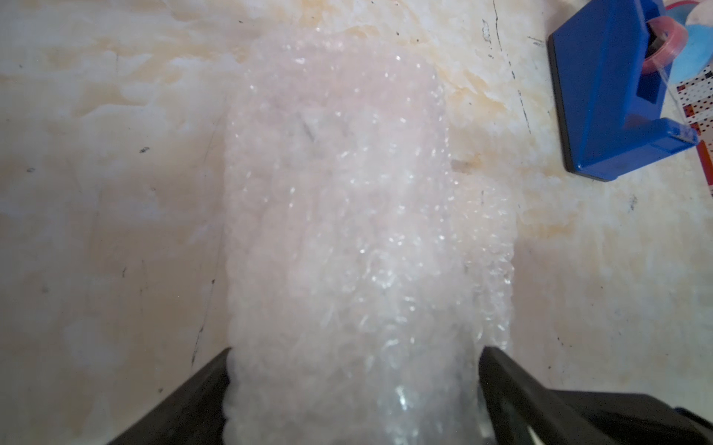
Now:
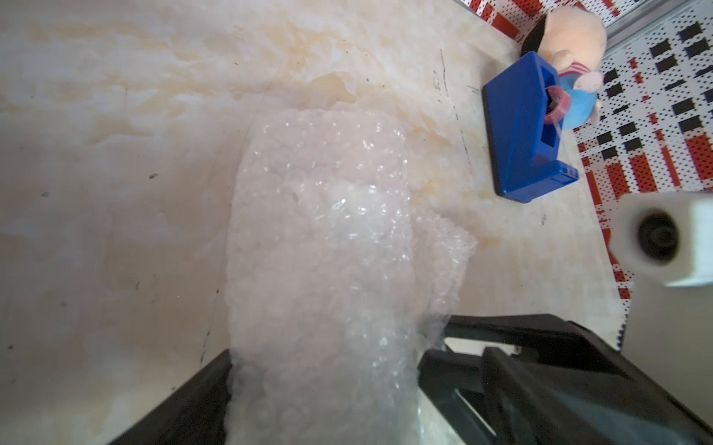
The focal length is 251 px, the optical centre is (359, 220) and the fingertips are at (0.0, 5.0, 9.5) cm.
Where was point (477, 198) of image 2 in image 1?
[540, 175]
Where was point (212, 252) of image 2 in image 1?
[208, 236]
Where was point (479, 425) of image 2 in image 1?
out of view
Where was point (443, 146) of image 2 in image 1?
[495, 111]
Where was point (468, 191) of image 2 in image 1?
[528, 167]
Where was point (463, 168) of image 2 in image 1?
[522, 138]
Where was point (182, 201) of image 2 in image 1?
[176, 177]
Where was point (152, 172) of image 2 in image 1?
[144, 146]
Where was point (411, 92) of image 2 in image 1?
[453, 47]
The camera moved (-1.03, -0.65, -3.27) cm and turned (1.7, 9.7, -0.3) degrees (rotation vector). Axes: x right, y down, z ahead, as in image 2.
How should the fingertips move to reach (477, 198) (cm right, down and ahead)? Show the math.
Same point in image 1: (540, 175)
Lens distortion: small, but non-square pixels can throw off triangulation
Depth by eye ≈ 27.4 cm
Right of the camera ≈ 13.0 cm
Down from the camera ≈ -2.2 cm
Offset = (right, down, depth) - fingertips = (13.0, -2.2, 27.4) - (0.0, 5.0, 9.5) = (13.0, -7.2, 17.9) cm
Would the fingertips close on that exact spot? no
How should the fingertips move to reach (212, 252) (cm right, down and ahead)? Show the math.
Same point in image 1: (208, 236)
Lens distortion: small
With the camera's turn undone = (208, 236) rotated by (-1.7, -9.7, 0.3) degrees = (142, 245)
Disparity in x = 142 - 212 = -70 px
Pixels from centre = 142 - 359 = -217 px
Depth = (focal length * move right - pixels from centre * move ahead) / disparity = (251 * (-1.03) - (-217) * (-3.27)) / (-70) = (-258.53 - 709.59) / (-70) = -968.12 / (-70) = 13.8 cm
Right of the camera = (x - centre x) * depth / focal length = (212 - 359) * 13.8 / 251 = -8.1 cm
Down from the camera = (y - centre y) * depth / focal length = (252 - 220) * 13.8 / 251 = 1.8 cm
Offset = (right, down, depth) - fingertips = (-8.1, 1.8, 13.8) - (0.0, 5.0, 9.5) = (-8.1, -3.2, 4.3) cm
Would the fingertips close on that exact spot? no
